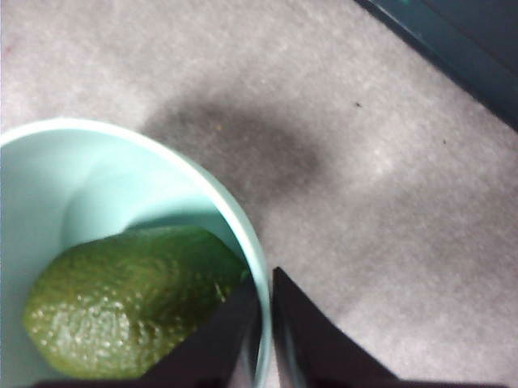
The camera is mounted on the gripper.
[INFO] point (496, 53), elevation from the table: 0.0 cm
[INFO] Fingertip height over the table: 3.2 cm
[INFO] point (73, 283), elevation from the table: 4.9 cm
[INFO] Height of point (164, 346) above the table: 5.2 cm
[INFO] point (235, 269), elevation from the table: 2.5 cm
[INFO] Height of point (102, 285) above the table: 5.0 cm
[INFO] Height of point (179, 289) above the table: 4.4 cm
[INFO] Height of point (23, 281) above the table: 3.3 cm
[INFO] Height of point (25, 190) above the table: 3.4 cm
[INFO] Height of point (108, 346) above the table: 5.5 cm
